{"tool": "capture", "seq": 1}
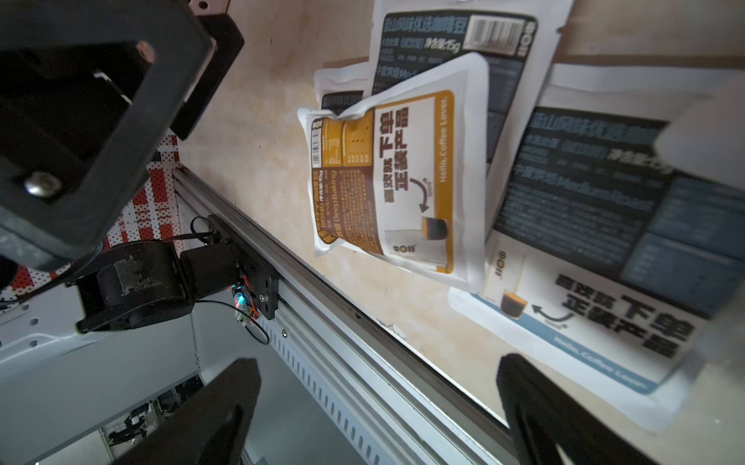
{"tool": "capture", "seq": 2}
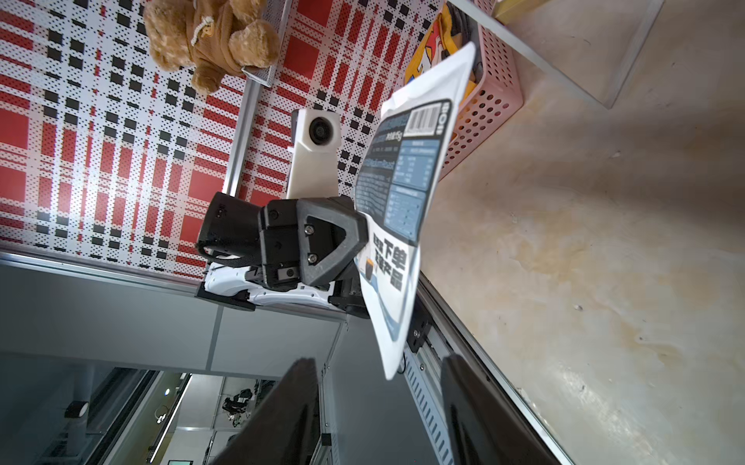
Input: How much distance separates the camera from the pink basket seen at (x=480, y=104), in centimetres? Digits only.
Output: 37.9
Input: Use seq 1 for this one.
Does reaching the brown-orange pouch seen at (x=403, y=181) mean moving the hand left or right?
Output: right
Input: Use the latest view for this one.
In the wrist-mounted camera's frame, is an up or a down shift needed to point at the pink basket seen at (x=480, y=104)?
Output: up
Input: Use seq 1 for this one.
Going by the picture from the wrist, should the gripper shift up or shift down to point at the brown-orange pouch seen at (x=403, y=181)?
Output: up
